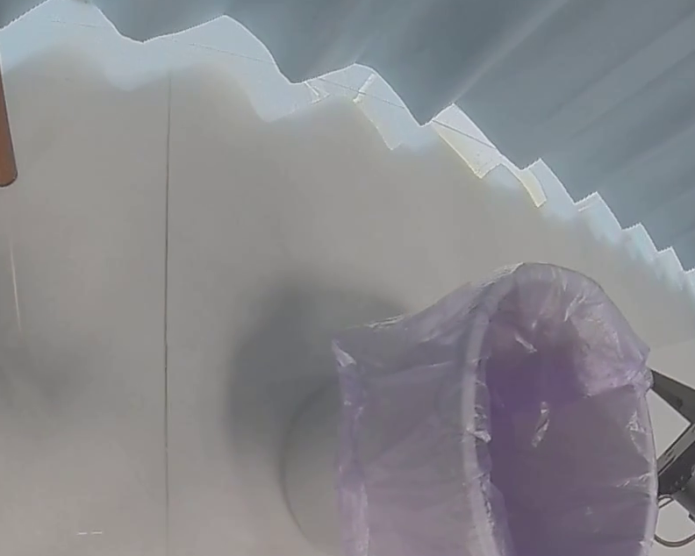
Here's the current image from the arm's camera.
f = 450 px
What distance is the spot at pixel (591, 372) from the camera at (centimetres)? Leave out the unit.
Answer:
33.4
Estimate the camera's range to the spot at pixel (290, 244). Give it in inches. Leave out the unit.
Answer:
20.1
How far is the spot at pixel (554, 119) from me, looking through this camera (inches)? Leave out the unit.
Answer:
29.4
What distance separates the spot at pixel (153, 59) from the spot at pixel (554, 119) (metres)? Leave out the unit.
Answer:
0.603
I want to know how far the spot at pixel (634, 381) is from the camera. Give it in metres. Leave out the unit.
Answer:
0.334
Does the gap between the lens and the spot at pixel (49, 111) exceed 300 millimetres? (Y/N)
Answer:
Y
